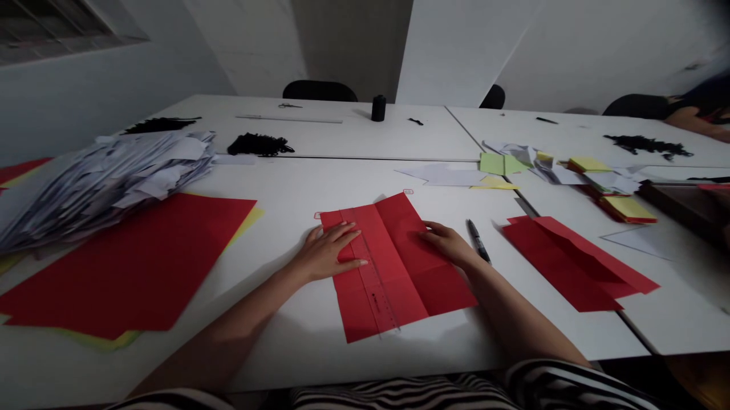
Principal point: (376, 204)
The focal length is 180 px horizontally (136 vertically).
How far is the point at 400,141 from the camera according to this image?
2.132ft

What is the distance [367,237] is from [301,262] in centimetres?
13.9

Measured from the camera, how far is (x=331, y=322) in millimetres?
271

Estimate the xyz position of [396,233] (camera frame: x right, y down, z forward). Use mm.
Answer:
(42, 81, 380)

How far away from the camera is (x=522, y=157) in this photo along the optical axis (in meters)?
0.603

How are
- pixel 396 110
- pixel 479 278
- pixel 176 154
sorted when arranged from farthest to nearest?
pixel 396 110
pixel 176 154
pixel 479 278

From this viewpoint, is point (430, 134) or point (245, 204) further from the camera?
point (430, 134)

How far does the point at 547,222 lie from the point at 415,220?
0.332 metres

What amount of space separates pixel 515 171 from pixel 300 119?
2.683 ft

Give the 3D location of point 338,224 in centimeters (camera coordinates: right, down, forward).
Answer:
(-8.4, 5.7, 39.6)

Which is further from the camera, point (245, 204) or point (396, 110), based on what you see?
point (396, 110)

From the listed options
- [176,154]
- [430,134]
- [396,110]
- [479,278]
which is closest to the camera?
[479,278]

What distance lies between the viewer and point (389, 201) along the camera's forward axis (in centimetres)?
42.0

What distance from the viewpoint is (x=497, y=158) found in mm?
613

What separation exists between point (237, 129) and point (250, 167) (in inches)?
10.41

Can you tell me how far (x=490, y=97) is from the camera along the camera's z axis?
3.789ft

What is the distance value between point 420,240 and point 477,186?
308 millimetres

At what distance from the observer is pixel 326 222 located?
15.65 inches

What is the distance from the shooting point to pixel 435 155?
0.604 metres

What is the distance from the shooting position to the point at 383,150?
598mm

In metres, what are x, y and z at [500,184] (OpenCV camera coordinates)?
(0.369, -0.079, 0.533)

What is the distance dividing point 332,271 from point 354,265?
0.040 meters

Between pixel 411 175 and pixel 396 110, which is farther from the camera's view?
pixel 396 110
